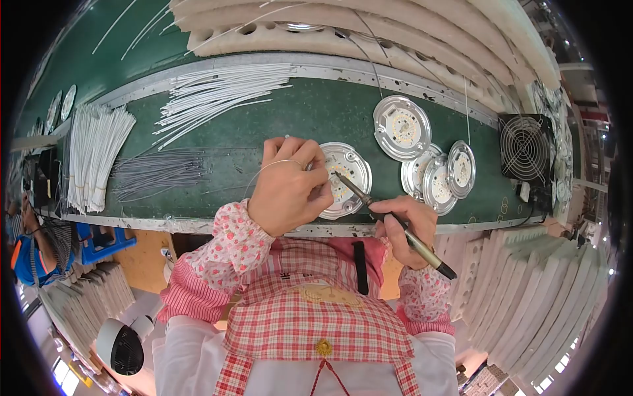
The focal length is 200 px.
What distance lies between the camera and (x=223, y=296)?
0.763ft

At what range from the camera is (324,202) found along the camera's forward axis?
0.796 feet

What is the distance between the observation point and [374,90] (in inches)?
10.42

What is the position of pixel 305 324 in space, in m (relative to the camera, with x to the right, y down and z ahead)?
(-0.011, 0.123, 0.189)

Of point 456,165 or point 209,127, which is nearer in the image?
point 209,127

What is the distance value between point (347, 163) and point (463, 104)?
286 mm

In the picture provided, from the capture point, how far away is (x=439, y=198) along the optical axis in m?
0.307

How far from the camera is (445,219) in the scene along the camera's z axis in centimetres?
32.6

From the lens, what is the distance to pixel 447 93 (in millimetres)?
274

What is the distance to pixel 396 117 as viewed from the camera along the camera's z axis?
27.3cm

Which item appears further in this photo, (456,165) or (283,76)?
(456,165)

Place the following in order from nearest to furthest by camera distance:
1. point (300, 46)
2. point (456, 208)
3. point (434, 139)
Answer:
1. point (300, 46)
2. point (434, 139)
3. point (456, 208)

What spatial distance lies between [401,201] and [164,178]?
1.096ft

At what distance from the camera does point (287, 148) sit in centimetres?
22.6

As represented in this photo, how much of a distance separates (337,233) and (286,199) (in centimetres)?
12.0

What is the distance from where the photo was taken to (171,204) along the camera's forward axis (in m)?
0.260

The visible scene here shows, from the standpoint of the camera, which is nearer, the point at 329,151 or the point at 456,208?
the point at 329,151

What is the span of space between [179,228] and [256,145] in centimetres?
17.7

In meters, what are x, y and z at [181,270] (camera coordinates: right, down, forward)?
(-0.197, 0.094, 0.239)

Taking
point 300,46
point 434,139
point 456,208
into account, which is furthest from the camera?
point 456,208

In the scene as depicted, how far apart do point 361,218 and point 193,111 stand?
302 mm

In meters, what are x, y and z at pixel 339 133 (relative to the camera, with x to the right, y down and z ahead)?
(0.034, -0.104, 0.274)

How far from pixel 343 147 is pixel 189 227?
26.0cm
